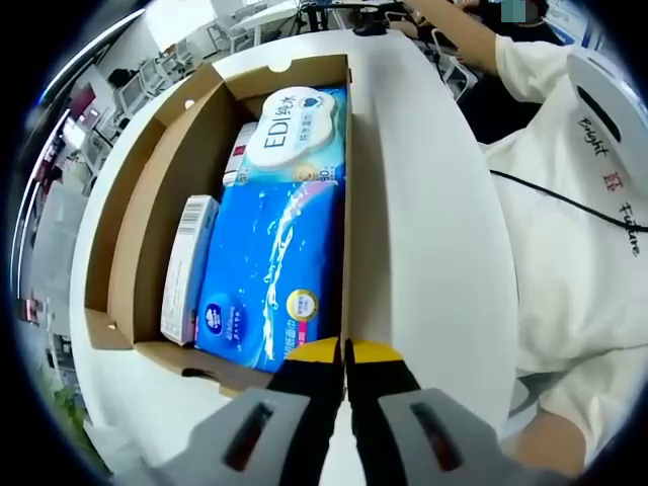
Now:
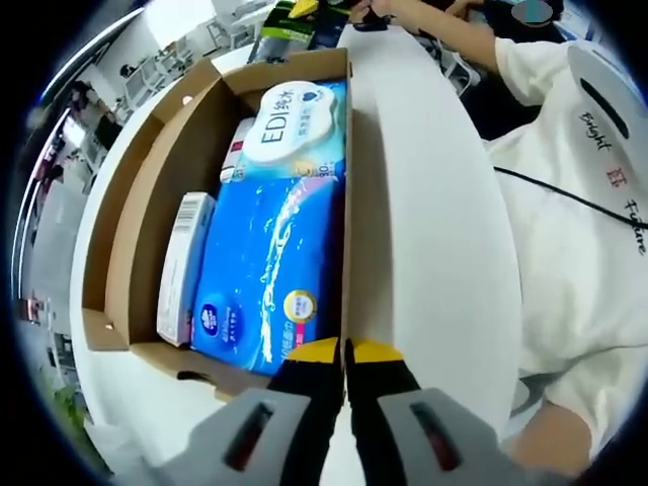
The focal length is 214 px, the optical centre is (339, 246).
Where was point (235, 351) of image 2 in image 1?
[239, 349]
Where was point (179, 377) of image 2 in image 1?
[184, 374]
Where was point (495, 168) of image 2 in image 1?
[491, 172]
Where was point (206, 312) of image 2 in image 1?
[210, 311]
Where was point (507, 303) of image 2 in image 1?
[504, 303]
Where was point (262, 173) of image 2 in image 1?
[265, 177]
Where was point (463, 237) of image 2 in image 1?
[459, 239]
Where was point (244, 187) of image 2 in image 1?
[247, 191]
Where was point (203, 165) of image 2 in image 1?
[205, 169]
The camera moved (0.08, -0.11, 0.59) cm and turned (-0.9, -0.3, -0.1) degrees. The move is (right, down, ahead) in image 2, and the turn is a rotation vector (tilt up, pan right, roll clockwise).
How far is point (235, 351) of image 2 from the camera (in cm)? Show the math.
Match in image 1: (239, 349)
Lens distortion: too large to triangulate
Depth ≈ 10.8 cm
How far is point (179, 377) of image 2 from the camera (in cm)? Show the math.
Match in image 1: (184, 374)
Lens distortion: too large to triangulate
Depth ≈ 7.8 cm
